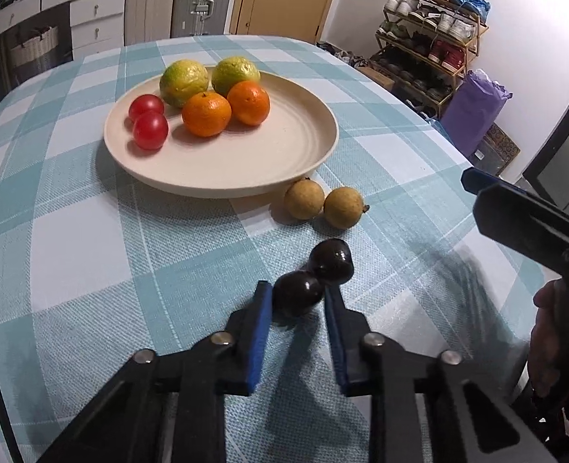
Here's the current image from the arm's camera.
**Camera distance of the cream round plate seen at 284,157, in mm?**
Maybe 201 millimetres.

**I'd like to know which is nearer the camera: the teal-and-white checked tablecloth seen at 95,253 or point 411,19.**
It's the teal-and-white checked tablecloth seen at 95,253.

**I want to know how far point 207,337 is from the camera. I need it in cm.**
That's 8.1 centimetres.

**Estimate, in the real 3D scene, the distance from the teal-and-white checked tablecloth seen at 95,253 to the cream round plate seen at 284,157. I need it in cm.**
Approximately 15.6 centimetres.

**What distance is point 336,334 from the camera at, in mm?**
About 88 millimetres.

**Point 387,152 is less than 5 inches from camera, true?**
no

